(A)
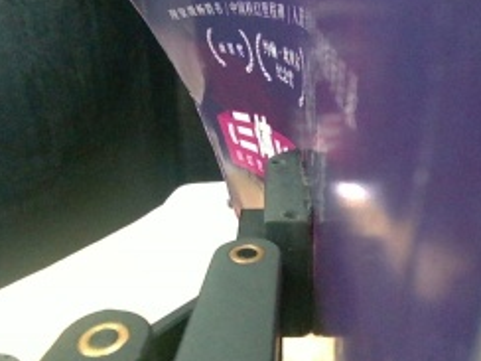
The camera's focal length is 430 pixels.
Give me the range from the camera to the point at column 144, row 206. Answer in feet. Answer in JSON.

{"result_ft": 5.3}

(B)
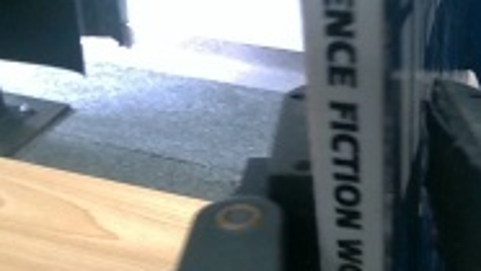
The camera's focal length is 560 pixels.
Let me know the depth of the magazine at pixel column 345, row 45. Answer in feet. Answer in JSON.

{"result_ft": 0.2}

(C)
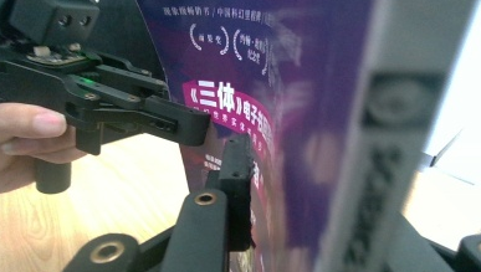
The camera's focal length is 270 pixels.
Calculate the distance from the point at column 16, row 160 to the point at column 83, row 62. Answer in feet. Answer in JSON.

{"result_ft": 0.3}

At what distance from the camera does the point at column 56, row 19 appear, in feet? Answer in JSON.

{"result_ft": 0.6}

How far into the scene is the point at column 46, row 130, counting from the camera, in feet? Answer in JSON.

{"result_ft": 0.5}

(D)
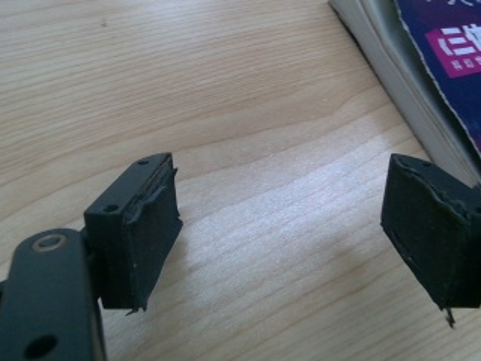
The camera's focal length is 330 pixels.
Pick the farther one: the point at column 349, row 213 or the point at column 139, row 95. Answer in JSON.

{"result": "point at column 139, row 95"}

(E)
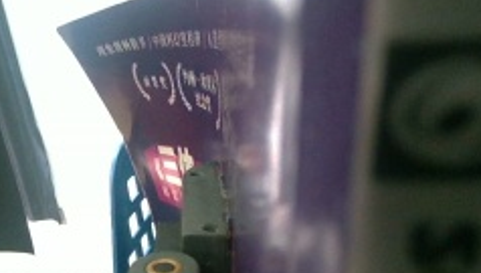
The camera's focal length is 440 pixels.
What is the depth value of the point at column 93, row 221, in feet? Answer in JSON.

{"result_ft": 6.4}

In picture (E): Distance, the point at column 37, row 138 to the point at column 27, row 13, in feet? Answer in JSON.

{"result_ft": 1.6}

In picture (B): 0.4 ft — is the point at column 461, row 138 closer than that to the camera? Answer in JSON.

{"result": true}

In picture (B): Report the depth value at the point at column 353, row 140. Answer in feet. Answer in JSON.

{"result_ft": 0.2}

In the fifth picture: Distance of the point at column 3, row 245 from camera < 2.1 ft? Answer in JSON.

{"result": false}

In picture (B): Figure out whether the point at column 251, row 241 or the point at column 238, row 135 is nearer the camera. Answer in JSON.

{"result": "point at column 251, row 241"}

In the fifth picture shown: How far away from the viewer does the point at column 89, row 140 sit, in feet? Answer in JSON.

{"result_ft": 5.9}

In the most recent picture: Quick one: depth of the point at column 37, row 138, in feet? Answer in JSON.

{"result_ft": 5.7}

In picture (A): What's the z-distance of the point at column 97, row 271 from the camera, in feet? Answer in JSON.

{"result_ft": 2.0}

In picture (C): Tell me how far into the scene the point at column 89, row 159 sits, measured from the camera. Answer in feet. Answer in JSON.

{"result_ft": 1.6}

